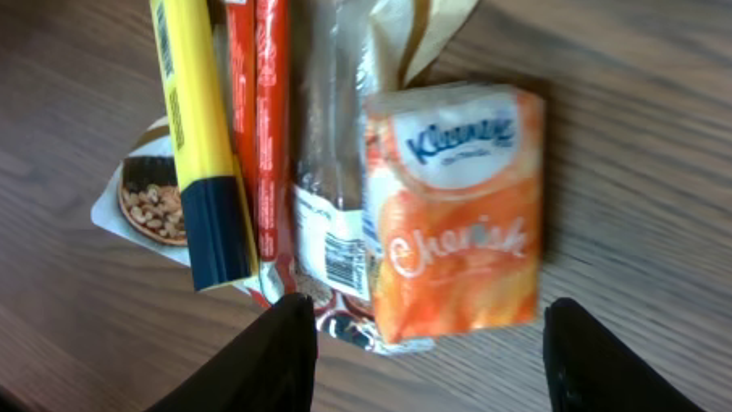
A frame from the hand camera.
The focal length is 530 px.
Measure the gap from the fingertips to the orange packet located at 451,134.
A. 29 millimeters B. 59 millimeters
B
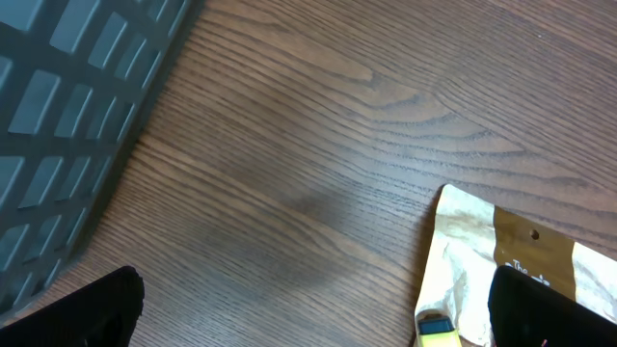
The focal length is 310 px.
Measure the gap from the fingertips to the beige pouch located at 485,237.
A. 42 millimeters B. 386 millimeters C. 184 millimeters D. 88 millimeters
C
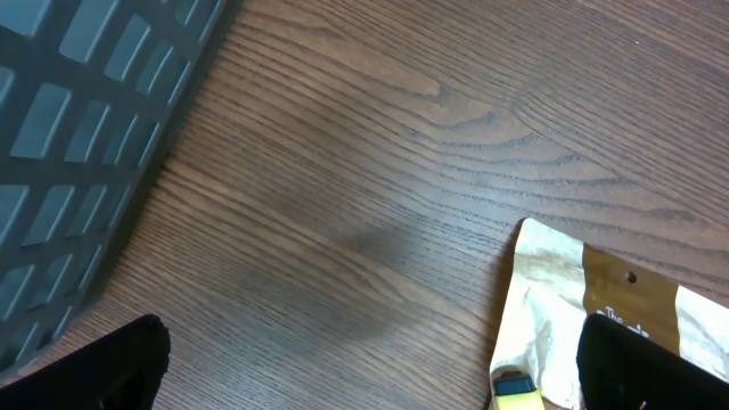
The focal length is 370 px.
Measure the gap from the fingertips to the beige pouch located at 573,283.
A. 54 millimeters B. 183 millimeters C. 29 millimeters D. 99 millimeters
B
